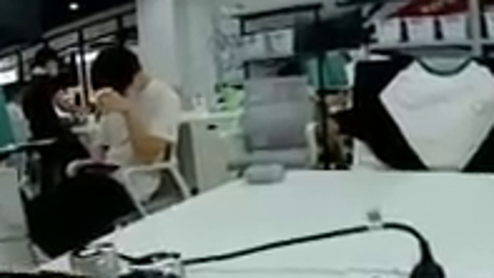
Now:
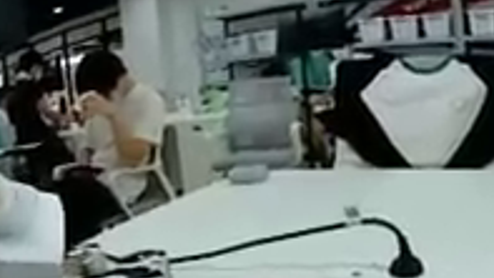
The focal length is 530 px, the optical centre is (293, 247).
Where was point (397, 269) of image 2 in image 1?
[418, 275]
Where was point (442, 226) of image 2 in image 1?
[463, 232]
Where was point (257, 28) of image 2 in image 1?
[273, 27]
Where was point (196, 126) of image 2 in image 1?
[211, 125]
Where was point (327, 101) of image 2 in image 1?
[343, 101]
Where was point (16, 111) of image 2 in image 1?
[30, 106]
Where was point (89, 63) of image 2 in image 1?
[104, 60]
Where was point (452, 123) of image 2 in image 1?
[471, 127]
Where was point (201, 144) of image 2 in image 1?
[217, 142]
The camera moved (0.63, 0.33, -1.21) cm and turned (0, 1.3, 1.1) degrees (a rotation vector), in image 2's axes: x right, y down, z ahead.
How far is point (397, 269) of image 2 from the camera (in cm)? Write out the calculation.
Match in image 1: (418, 275)
Lens distortion: small
Without the rotation = (418, 275) rotated by (0, -1.3, -1.1) degrees = (406, 273)
Disparity in x = 406 - 397 = 9 px, too small to triangulate
Depth by eye ≈ 54.6 cm
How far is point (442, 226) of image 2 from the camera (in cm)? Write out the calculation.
Match in image 1: (463, 232)
Lens distortion: too large to triangulate
Depth by eye ≈ 70.1 cm
